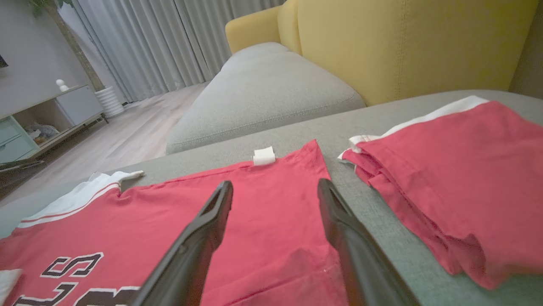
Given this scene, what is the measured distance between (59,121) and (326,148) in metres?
2.871

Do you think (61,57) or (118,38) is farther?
(118,38)

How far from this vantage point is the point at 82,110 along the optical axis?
2.190 meters

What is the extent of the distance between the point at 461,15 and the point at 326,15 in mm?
483

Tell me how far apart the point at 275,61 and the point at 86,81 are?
9.826 ft

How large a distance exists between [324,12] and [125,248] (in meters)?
0.909

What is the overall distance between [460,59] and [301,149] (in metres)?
0.425

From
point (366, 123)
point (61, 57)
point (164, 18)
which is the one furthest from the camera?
point (164, 18)

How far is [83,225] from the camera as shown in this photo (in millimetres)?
226

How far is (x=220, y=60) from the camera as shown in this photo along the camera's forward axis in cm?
321.9

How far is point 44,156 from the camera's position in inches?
81.32

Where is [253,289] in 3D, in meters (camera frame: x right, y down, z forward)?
(-0.011, 0.070, 0.122)

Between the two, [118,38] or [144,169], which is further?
[118,38]

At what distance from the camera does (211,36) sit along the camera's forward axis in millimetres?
3036

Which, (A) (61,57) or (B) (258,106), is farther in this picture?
(A) (61,57)

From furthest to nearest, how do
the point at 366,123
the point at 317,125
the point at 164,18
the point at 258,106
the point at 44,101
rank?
the point at 164,18 > the point at 44,101 > the point at 258,106 > the point at 317,125 > the point at 366,123

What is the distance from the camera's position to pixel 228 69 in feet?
4.026

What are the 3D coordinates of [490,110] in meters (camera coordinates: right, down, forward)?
(0.206, -0.056, 0.188)

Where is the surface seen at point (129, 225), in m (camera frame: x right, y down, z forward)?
(-0.145, 0.057, 0.210)

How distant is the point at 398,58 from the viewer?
424mm

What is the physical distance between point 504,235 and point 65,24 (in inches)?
148.84

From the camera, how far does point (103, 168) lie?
1.402 m

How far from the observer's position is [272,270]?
0.125 metres
